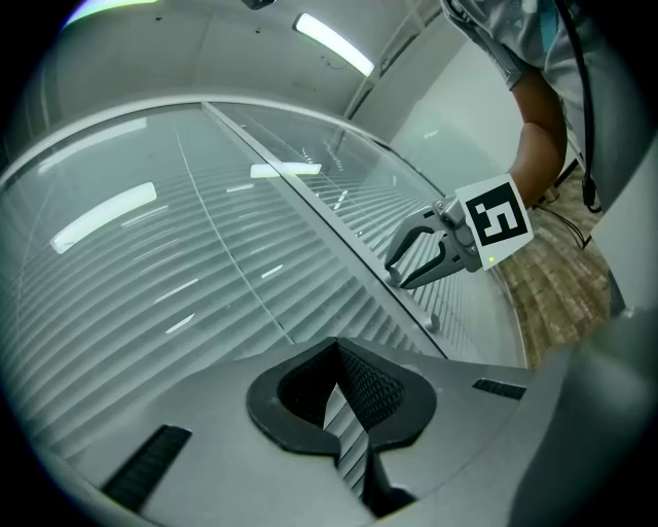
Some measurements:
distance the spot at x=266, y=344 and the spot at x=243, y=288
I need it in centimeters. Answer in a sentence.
The Euclidean distance from the spot at x=266, y=344 to the spot at x=243, y=288 measures 7 centimeters.
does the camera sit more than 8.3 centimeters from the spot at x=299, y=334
Yes
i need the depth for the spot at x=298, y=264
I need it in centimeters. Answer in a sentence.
Along the camera's viewing axis, the spot at x=298, y=264 is 24 centimeters out.
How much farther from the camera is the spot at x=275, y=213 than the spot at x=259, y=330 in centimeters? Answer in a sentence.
Compared with the spot at x=259, y=330, the spot at x=275, y=213 is farther from the lens by 11 centimeters.
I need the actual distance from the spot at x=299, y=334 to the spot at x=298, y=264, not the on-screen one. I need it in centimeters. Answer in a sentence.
The direct distance between the spot at x=299, y=334 and the spot at x=298, y=264 works out to 10 centimeters.
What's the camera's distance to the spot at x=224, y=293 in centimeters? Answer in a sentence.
Seen from the camera, the spot at x=224, y=293 lies at a depth of 17 centimeters.
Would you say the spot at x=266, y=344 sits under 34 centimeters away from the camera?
Yes
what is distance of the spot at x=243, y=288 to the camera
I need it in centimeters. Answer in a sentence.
The camera sees the spot at x=243, y=288 at a depth of 18 centimeters.
